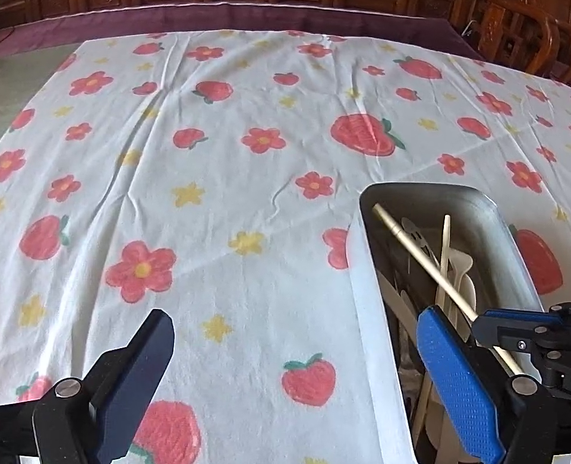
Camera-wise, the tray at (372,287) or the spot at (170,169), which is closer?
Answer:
The tray at (372,287).
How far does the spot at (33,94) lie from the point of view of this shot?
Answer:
424 millimeters.
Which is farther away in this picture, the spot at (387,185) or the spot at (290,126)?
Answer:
The spot at (290,126).
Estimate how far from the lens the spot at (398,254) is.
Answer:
286 millimeters.
